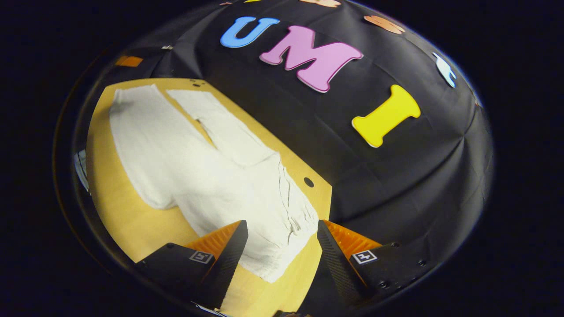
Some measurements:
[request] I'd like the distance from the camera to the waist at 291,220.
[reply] 353 millimeters
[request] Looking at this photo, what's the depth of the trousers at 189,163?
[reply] 280 millimeters
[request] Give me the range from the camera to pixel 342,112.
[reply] 512 millimeters
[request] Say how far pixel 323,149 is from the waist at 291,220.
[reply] 416 millimeters
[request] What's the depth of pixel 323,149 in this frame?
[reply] 645 millimeters
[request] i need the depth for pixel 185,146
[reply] 302 millimeters
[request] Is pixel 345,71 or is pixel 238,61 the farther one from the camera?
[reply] pixel 238,61
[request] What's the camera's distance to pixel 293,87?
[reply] 533 millimeters
